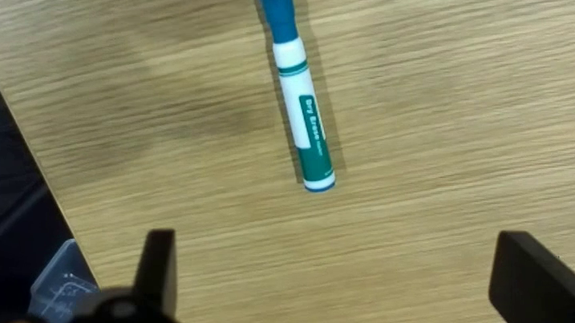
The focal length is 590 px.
1. Could you check if the marker located at (297, 83) is closer to the camera than 50 cm?
Yep.
2. depth from camera for the spot at (510, 73)
[cm] Roughly is fine.
Roughly 36 cm.
3. How far does the camera sit from the spot at (58, 130) in cm? Roughly is fine.
Roughly 36 cm.
4. In three-dimensional space, how far apart are the marker located at (297, 83) and the spot at (416, 248) in cm? Roughly is fine.
Roughly 16 cm.
5. depth from camera for the spot at (536, 15)
[cm] Roughly is fine.
Roughly 35 cm.
